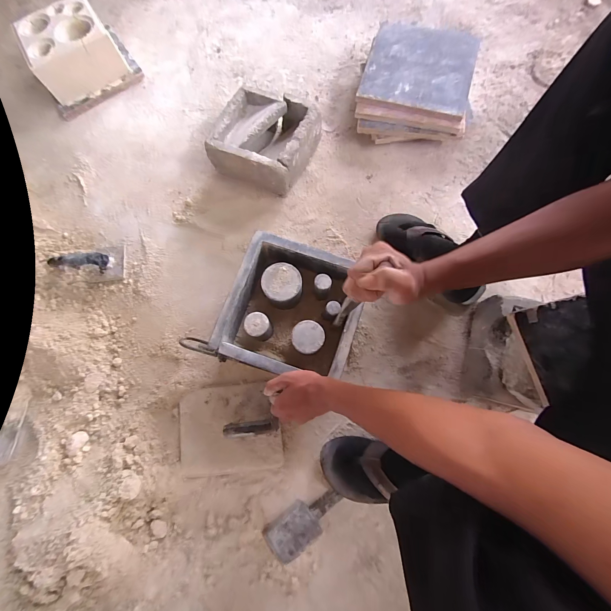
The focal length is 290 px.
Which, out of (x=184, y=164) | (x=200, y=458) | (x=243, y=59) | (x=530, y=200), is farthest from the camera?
(x=243, y=59)

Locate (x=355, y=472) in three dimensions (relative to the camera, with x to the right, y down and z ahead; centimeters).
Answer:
(9.0, 29.8, 51.2)

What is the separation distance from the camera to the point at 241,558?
0.533m

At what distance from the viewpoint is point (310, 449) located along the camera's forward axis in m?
0.574

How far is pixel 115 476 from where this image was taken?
21.20 inches

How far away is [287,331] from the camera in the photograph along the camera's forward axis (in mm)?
577

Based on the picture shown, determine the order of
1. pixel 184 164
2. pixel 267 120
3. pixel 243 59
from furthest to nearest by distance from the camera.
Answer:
1. pixel 243 59
2. pixel 184 164
3. pixel 267 120

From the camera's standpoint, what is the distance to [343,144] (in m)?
0.747

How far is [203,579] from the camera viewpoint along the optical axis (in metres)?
0.523

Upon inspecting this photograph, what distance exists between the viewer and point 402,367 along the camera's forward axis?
607 millimetres

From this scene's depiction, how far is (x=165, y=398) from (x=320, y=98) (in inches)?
33.04

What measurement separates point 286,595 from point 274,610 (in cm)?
3.4

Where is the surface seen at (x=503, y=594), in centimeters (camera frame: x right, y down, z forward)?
(11.5, 16.8, 16.6)

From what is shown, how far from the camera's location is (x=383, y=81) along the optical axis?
68.0 cm

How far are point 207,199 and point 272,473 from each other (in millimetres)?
630

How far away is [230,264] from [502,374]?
593 millimetres

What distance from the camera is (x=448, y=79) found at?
2.226 feet

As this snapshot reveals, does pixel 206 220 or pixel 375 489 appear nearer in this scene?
pixel 375 489

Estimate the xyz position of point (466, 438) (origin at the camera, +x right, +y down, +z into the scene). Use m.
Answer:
(0.135, 0.112, 0.240)

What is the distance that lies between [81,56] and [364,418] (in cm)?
100.0

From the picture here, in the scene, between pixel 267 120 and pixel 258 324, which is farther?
pixel 267 120

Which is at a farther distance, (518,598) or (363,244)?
(363,244)

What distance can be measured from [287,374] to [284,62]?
0.859 m
